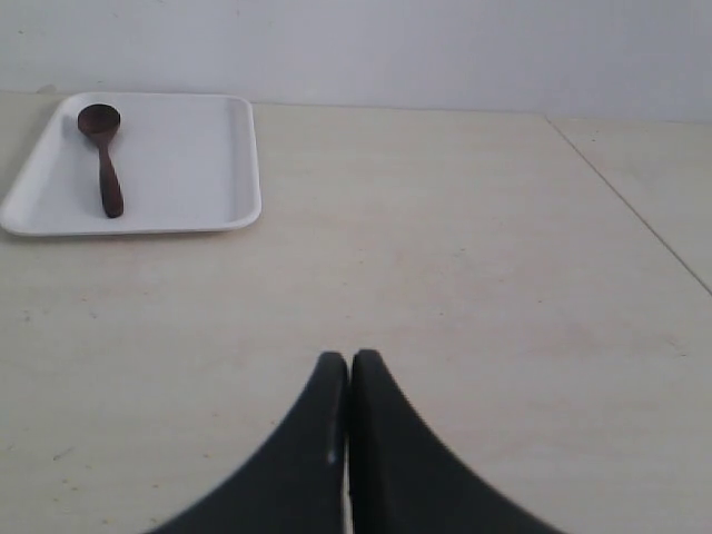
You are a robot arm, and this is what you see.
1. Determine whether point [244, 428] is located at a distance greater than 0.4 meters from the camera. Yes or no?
no
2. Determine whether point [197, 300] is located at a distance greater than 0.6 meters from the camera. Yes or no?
no
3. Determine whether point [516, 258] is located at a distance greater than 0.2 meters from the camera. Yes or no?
yes
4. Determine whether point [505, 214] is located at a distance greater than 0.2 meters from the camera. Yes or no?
yes
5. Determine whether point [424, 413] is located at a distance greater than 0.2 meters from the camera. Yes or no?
yes
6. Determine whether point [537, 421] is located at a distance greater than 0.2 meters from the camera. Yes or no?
yes
